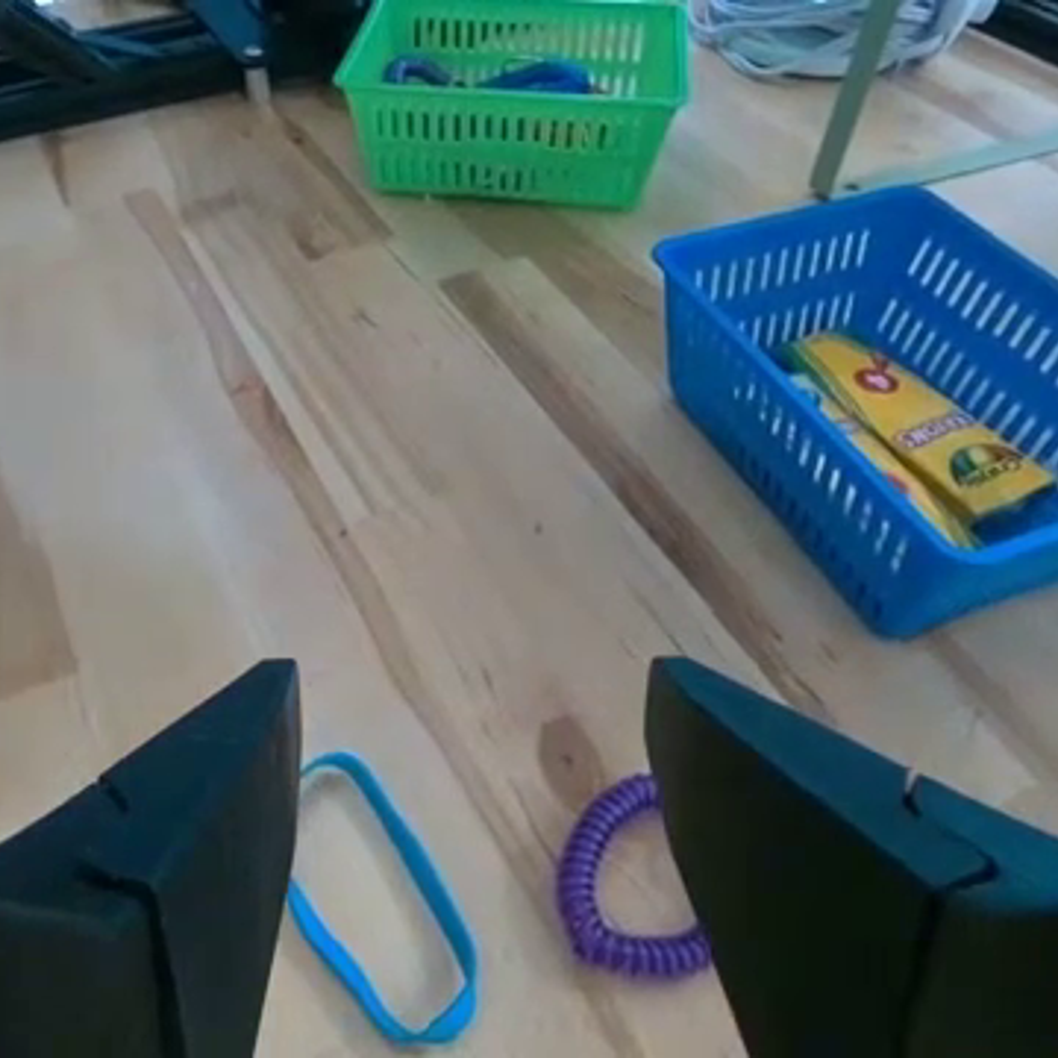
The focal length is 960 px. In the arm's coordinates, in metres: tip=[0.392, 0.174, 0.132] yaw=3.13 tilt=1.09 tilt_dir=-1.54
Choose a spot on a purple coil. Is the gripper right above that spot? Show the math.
Purple coil: pixel (621, 880)
Where the gripper would land: (507, 1030)
Offset right in the image: about 0.031 m
Offset up in the image: about 0.034 m
Image right, in the arm's axes = (cos(yaw), sin(yaw)) = (cos(3.13), sin(3.13)) = (-1.000, 0.012)
Image up, in the arm's axes = (-sin(yaw), cos(yaw)) = (-0.012, -1.000)
Move = offset right * image right + offset up * image up = 0.031 * (-1.000, 0.012) + 0.034 * (-0.012, -1.000) = (-0.031, -0.034) m
Target = tip + move = (0.392, 0.174) + (-0.031, -0.034) = (0.361, 0.140) m
Length of the move = sqrt((-0.031)^2 + (-0.034)^2) = 0.046 m
Lined up (within 0.02 m)? 0.046 >= 0.02, so no
